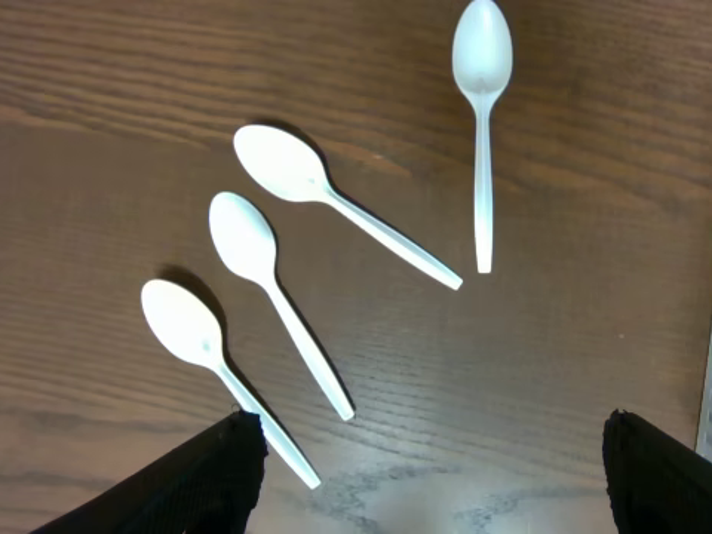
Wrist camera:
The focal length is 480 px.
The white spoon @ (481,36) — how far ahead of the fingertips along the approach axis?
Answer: That'd be 25.6 cm.
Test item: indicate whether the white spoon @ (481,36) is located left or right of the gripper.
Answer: Hmm, right.
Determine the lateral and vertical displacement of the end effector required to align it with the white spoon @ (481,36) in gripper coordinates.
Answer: Go 3.3 cm right and 7.0 cm up.
